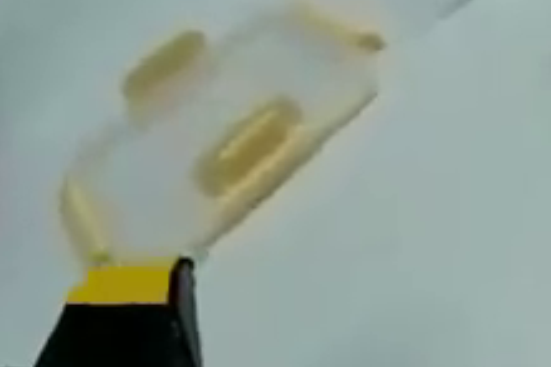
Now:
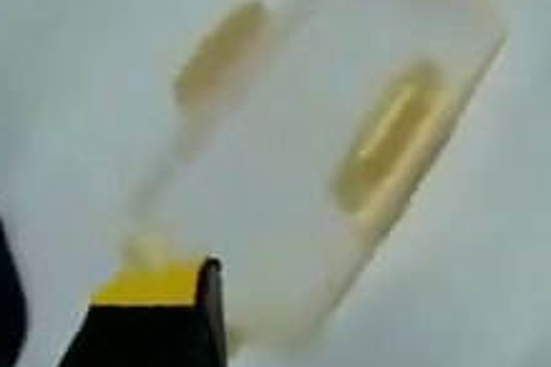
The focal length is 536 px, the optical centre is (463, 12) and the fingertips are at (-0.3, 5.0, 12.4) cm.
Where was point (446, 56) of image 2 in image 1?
[312, 103]
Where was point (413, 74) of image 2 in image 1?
[277, 107]
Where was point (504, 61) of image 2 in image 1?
[369, 115]
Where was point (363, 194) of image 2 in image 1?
[225, 186]
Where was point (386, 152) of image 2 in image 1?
[245, 159]
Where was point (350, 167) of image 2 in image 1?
[212, 163]
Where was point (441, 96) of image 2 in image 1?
[298, 132]
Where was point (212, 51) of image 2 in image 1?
[153, 66]
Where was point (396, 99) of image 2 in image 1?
[257, 120]
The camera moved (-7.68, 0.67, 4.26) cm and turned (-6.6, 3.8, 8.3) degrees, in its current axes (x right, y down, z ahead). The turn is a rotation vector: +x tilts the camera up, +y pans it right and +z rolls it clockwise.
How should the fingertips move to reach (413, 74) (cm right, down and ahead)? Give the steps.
Match in image 1: (277, 107)
Lens distortion: too large to triangulate
Depth ≈ 18.3 cm
Right of the camera = (x - centre x) * depth / focal length = (413 - 463) * 18.3 / 536 = -1.7 cm
Down from the camera = (y - centre y) * depth / focal length = (74 - 12) * 18.3 / 536 = 2.1 cm
Offset = (right, down, depth) - fingertips = (-1.7, 2.1, 18.3) - (-0.3, 5.0, 12.4) = (-1.4, -2.9, 5.9) cm
If I closed now, would that point be between the fingertips? no
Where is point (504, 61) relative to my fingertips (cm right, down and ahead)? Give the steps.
Match in image 1: (369, 115)
Lens distortion: small
Corrected for the turn = (369, 115) rotated by (6.6, -3.8, -8.3) degrees = (345, 68)
Disparity in x = 345 - 504 = -159 px
Pixels from centre = 345 - 463 = -118 px
Depth = (focal length * move right - pixels from centre * move ahead) / disparity = (536 * (-7.68) - (-118) * 4.26) / (-159) = (-4116.48 - (-502.68)) / (-159) = -3613.8 / (-159) = 22.7 cm
Right of the camera = (x - centre x) * depth / focal length = (504 - 463) * 22.7 / 536 = 1.7 cm
Down from the camera = (y - centre y) * depth / focal length = (61 - 12) * 22.7 / 536 = 2.1 cm
Offset = (right, down, depth) - fingertips = (1.7, 2.1, 22.7) - (-0.3, 5.0, 12.4) = (2.0, -2.9, 10.3) cm
If I closed now, would that point be between the fingertips? no
